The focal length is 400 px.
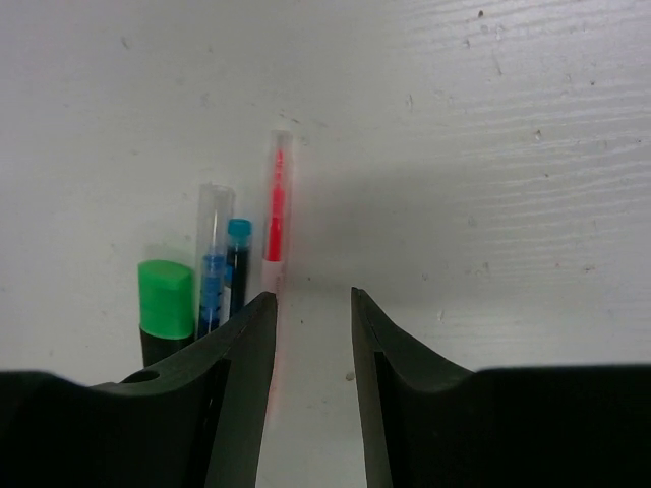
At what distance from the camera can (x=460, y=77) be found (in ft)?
0.453

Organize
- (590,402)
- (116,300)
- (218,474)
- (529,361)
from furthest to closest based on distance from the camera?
(116,300)
(529,361)
(218,474)
(590,402)

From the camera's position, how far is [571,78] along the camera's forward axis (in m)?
0.130

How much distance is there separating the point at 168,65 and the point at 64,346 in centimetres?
17.0

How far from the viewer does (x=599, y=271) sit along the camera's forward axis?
0.146m

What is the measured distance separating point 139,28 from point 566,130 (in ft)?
0.545

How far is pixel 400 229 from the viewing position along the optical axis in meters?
0.160

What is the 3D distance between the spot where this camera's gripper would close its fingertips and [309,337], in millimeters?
43

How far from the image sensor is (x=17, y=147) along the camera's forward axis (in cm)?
19.4

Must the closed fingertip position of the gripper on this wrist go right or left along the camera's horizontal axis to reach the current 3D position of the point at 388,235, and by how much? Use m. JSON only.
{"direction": "right", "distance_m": 0.029}

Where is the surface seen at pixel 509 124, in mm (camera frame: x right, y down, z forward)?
(63, -43, 139)

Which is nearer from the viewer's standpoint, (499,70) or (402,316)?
(499,70)

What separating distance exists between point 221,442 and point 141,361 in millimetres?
167

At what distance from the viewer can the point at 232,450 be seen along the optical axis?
0.266 feet

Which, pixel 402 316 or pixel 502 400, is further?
pixel 402 316

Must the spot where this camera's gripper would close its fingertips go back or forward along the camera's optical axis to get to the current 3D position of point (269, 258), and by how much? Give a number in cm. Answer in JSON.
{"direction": "forward", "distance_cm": 2.4}

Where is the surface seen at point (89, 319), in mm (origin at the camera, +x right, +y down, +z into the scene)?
(-130, 40, 217)

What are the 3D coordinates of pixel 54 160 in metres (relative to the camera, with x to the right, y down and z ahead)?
(-0.131, -0.042, 0.190)

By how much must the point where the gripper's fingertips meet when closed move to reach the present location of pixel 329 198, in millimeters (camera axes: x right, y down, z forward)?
(6, -39, 14)

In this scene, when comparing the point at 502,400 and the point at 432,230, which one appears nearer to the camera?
the point at 502,400

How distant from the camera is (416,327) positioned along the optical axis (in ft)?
0.561

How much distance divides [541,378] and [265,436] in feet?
0.675

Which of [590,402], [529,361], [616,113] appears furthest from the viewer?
[529,361]

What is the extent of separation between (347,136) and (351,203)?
2.6cm

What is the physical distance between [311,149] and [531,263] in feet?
0.311

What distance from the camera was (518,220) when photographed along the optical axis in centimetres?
14.8

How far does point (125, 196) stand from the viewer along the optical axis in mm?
187
